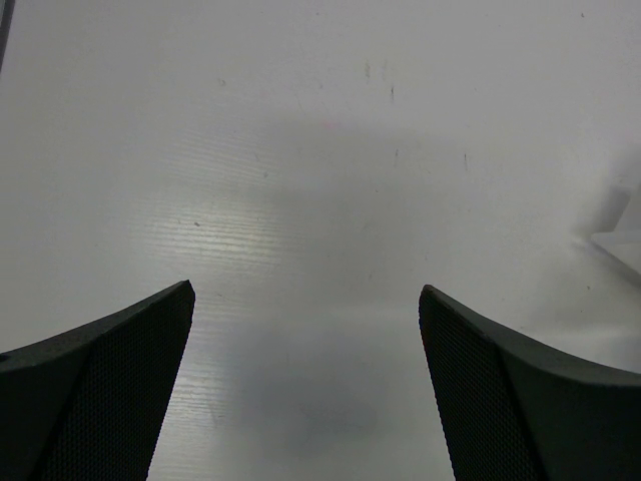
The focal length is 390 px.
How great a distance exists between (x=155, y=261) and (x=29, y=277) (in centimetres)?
8.5

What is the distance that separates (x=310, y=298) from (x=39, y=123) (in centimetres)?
23.7

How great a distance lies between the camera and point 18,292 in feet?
0.881

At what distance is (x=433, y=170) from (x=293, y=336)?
0.180 meters

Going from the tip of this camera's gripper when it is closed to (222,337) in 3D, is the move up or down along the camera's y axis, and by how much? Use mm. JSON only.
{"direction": "down", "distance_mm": 52}

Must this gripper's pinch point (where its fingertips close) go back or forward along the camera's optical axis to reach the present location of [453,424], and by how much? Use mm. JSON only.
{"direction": "back", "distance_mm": 41}

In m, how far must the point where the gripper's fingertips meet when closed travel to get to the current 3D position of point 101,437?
0.079

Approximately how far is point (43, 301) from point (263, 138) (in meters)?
0.197

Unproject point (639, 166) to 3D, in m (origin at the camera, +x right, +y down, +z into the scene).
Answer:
(0.308, -0.073, 0.373)

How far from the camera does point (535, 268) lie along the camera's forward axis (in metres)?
0.341

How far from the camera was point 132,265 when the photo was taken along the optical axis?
28.3 centimetres

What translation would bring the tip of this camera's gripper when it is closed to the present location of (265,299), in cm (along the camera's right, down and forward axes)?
(-3.4, 2.5, 14.8)

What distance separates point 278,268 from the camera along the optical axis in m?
0.302

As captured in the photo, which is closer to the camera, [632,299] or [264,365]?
[264,365]

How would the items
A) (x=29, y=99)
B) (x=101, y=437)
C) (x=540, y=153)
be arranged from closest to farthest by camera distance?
(x=101, y=437), (x=29, y=99), (x=540, y=153)

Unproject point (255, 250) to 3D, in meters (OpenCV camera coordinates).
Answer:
(-0.048, 0.005, 0.300)

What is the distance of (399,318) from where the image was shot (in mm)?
314

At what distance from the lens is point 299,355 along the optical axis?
29.8cm

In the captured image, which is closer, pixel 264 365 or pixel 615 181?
pixel 264 365

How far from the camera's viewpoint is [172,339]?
0.129 m

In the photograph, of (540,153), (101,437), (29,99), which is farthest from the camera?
(540,153)

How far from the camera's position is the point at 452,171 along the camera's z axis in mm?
336

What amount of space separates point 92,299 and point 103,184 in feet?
0.273

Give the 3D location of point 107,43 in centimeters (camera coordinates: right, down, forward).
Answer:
(-16.2, -15.3, 29.7)

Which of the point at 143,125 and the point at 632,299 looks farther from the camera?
the point at 632,299

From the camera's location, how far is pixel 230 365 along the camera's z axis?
288 millimetres

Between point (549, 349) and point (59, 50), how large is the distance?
36.1 cm
